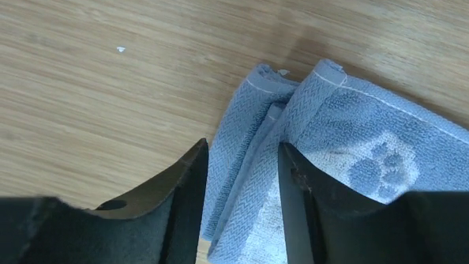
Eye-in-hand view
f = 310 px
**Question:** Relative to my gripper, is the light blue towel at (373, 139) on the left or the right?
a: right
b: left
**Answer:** a

